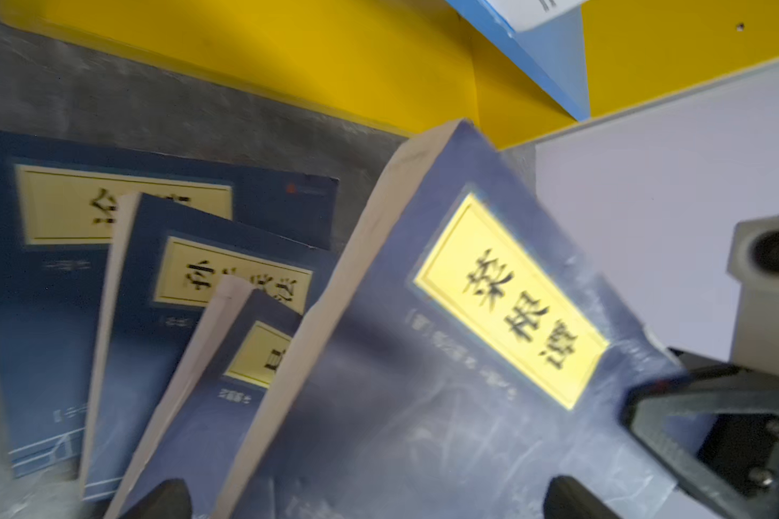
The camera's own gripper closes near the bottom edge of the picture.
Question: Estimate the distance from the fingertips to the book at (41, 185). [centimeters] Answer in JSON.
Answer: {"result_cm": 16.7}

